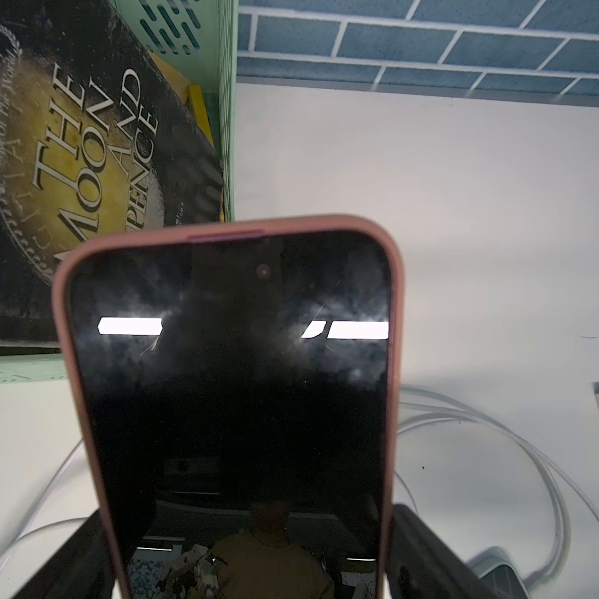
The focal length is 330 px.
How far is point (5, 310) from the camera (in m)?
0.12
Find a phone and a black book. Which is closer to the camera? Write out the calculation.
Phone: at (229, 338), depth ~ 6.9 cm
Black book: at (7, 136), depth ~ 11.8 cm
Depths: 6.9 < 11.8
Closer to the camera: phone
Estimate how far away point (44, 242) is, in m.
0.14
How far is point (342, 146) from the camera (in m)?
0.36
